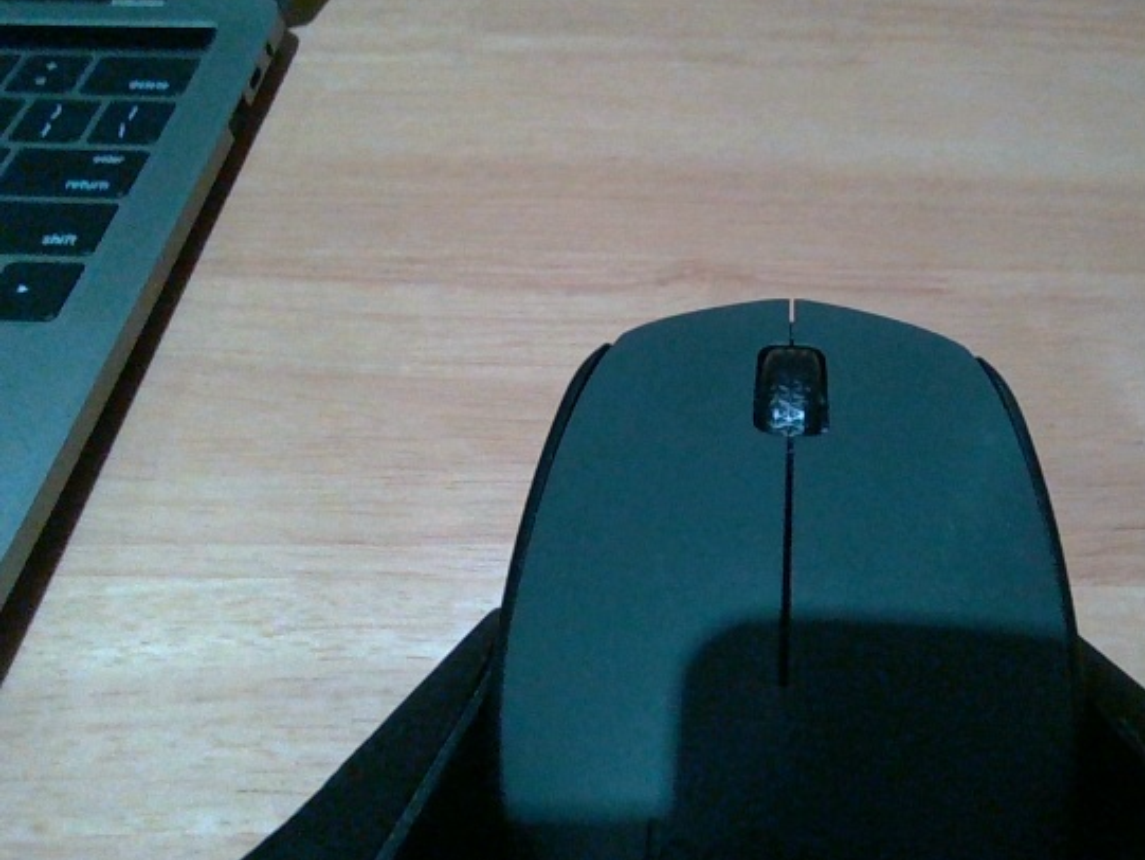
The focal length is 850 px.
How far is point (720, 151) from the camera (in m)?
0.212
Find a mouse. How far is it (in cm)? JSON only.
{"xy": [788, 704], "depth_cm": 7.5}
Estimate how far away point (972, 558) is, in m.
0.084
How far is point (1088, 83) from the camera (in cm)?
22.8
